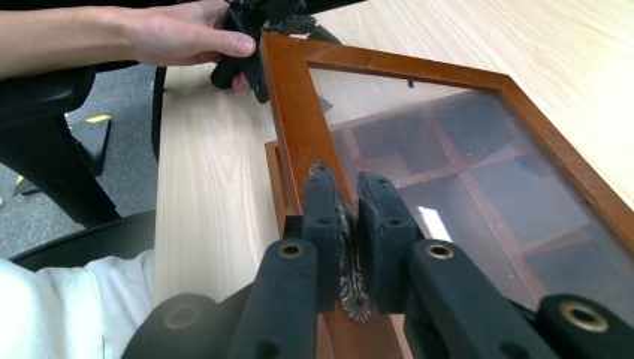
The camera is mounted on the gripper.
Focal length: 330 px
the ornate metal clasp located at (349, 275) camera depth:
9.1 centimetres
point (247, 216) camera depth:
28.1 centimetres
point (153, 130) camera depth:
41.4 centimetres
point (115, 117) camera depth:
137.8 centimetres
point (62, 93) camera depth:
31.1 centimetres
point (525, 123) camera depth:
25.8 centimetres
